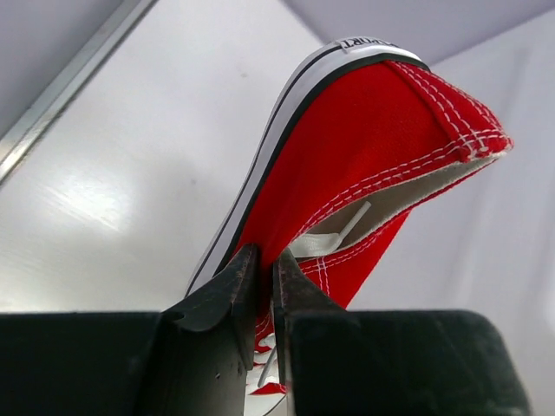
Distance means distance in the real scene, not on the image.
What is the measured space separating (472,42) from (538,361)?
0.364 metres

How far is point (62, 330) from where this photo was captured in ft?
0.109

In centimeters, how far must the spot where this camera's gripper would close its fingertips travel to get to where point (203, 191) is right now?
29.2

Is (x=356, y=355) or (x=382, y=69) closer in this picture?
(x=356, y=355)

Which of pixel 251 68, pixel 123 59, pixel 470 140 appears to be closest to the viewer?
pixel 470 140

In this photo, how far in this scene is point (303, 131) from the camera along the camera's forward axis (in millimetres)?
117

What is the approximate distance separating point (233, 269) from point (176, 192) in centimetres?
32.1

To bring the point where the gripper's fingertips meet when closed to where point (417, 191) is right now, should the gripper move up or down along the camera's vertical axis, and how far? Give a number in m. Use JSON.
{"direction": "up", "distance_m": 0.024}

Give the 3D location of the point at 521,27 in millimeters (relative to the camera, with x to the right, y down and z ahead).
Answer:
(262, -201, 364)

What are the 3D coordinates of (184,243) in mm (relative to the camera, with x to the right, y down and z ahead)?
(-115, 37, 409)

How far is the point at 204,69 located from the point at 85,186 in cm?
20.4

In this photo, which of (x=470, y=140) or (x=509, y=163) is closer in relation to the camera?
(x=470, y=140)

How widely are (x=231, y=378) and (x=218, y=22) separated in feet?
1.569

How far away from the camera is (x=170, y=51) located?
412 mm

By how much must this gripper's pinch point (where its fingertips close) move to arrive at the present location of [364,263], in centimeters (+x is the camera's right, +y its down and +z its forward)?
(4.4, 0.7, 0.2)

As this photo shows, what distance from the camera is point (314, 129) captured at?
4.51 inches

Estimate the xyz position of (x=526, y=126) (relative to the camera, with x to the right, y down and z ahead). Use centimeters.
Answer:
(22.5, -7.8, 30.5)

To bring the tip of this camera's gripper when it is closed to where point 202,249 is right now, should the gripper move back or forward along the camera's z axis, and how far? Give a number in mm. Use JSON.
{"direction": "forward", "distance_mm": 270}

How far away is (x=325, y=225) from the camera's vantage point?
0.471 ft

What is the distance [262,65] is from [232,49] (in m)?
0.045

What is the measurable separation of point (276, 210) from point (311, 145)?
0.085 ft

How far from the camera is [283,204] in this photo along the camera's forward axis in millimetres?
118

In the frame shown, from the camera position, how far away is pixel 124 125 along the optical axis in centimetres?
38.3

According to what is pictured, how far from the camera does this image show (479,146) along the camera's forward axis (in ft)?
0.318

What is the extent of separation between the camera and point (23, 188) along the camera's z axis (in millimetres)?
336

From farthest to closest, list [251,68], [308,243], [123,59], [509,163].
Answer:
[251,68]
[123,59]
[509,163]
[308,243]

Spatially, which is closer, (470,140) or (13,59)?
(470,140)
